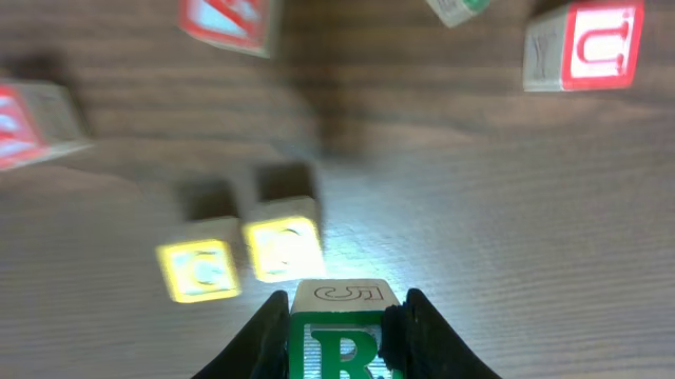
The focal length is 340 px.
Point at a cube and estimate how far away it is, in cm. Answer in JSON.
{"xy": [40, 124], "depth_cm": 14.4}
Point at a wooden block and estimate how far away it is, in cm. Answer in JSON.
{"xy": [282, 233], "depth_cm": 15.5}
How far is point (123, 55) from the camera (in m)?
0.16
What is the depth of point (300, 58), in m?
0.16
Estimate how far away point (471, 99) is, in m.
0.17
